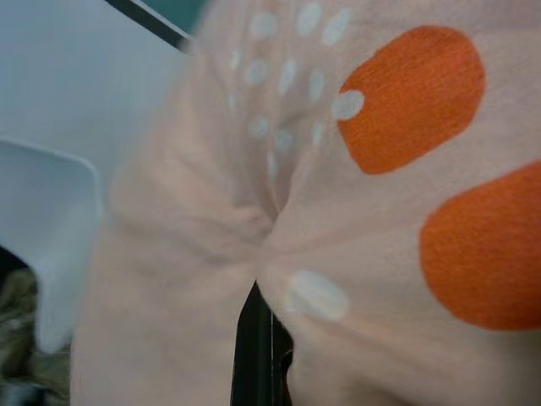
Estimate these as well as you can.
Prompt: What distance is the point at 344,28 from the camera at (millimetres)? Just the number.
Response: 74

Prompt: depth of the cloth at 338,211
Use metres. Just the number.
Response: 0.070

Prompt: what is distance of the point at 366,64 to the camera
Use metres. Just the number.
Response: 0.067

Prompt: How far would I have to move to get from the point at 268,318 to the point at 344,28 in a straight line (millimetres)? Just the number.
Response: 64

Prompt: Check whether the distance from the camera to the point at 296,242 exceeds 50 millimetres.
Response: yep

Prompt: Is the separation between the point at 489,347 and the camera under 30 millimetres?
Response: nope

